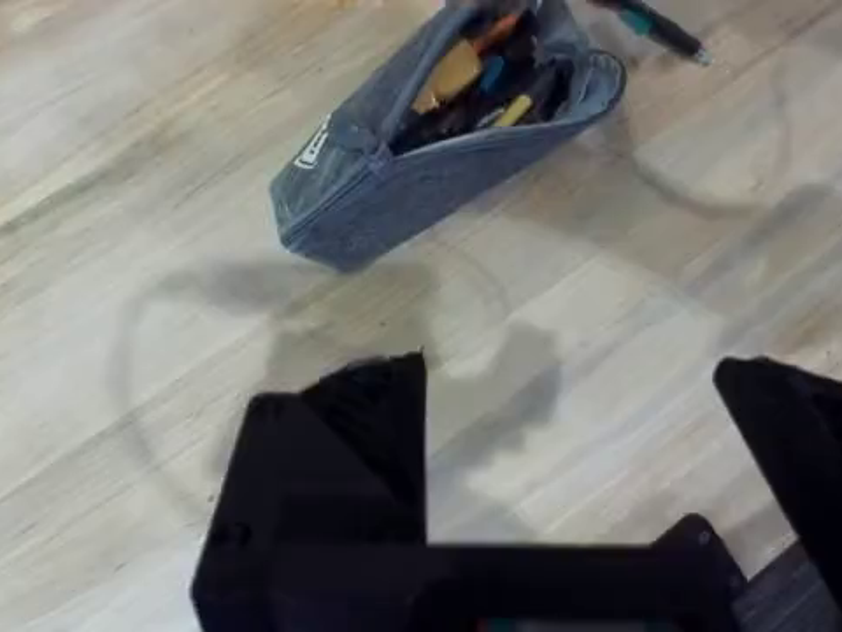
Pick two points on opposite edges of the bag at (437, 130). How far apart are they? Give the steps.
Actual size ≈ 9.6 cm
Edge pixels: (390, 57), (478, 194)
Size in pixels = √((478 − 390)² + (194 − 57)²) = 163 px
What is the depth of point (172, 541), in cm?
40.7
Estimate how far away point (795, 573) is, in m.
0.47
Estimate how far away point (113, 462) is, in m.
0.40
